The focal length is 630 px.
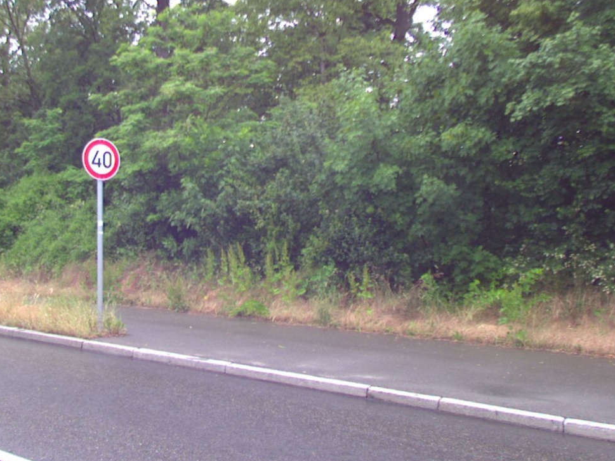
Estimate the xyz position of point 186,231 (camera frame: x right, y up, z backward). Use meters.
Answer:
(-3.09, -0.02, -15.99)

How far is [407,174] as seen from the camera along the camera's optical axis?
1300cm

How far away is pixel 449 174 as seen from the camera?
1211 centimetres

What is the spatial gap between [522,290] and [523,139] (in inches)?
119

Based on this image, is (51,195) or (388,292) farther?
(51,195)

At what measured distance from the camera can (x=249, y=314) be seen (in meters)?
12.2

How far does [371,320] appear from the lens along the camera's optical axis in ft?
37.3

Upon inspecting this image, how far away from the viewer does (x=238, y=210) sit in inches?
532

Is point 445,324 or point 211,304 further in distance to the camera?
point 211,304

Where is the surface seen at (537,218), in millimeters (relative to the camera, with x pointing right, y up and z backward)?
(3853, 220, -11900)

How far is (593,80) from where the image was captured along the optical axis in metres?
10.1

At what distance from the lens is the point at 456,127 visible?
1273 centimetres

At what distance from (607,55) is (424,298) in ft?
16.5

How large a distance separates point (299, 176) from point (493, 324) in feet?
15.0

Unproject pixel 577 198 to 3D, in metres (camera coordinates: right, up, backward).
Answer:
(4.63, 0.57, -12.33)

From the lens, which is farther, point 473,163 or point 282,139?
point 282,139

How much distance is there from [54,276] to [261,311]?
799 centimetres

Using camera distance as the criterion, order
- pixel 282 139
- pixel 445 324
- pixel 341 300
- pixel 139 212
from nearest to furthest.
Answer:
pixel 445 324 → pixel 341 300 → pixel 282 139 → pixel 139 212

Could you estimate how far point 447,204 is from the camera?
38.7ft

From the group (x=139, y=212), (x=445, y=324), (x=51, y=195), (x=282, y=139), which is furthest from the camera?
(x=51, y=195)

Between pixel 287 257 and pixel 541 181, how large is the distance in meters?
4.66

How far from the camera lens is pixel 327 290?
12.7m

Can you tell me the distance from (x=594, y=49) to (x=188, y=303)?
8394 mm
